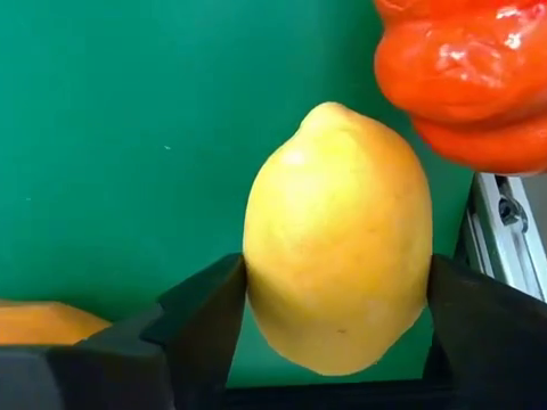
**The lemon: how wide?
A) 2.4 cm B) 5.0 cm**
B

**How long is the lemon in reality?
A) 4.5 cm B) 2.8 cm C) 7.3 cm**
C

